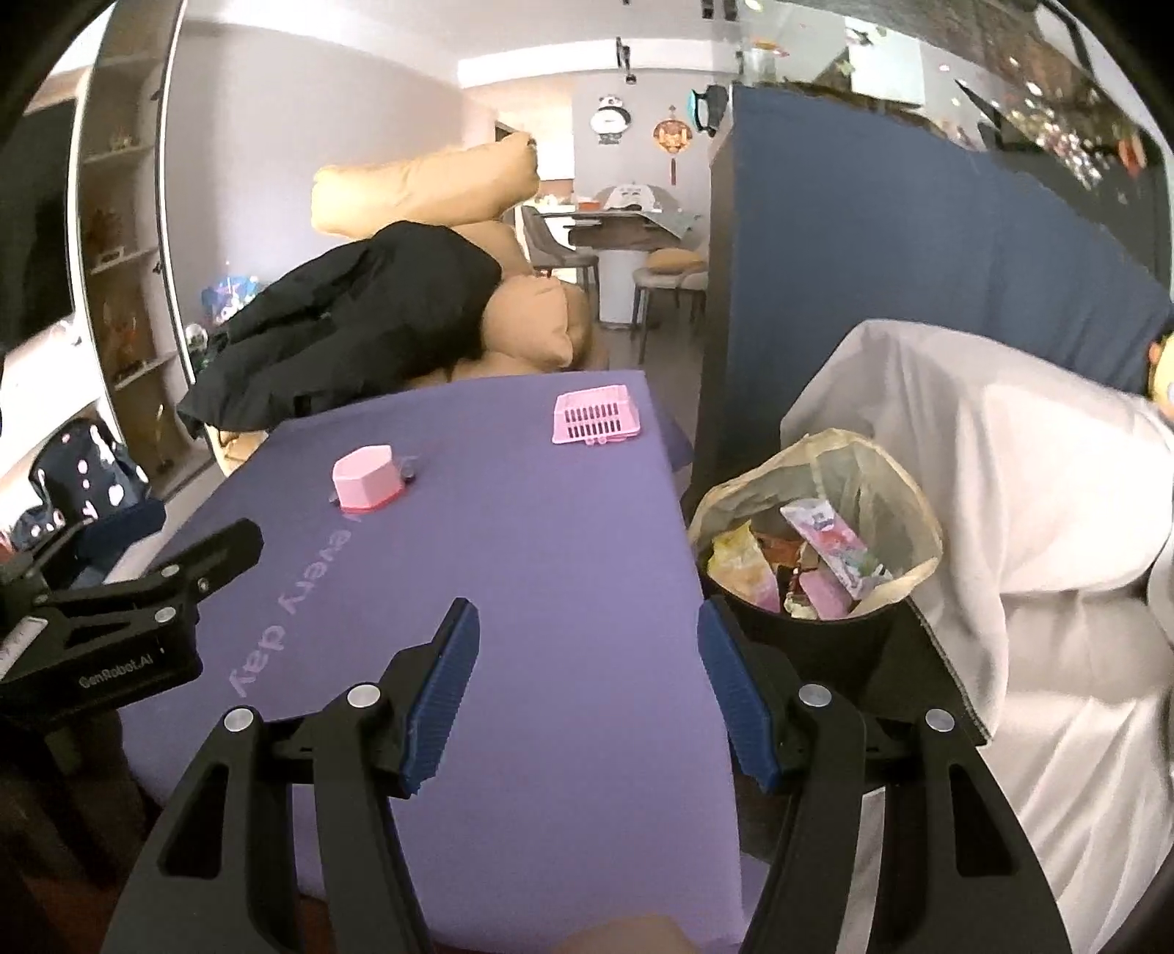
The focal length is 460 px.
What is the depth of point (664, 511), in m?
0.326
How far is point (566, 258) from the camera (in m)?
3.010
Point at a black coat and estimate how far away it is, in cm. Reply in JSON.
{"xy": [389, 310], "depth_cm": 70.3}
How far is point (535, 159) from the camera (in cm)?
96.1
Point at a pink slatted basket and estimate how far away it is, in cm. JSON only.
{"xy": [601, 415], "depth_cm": 41.4}
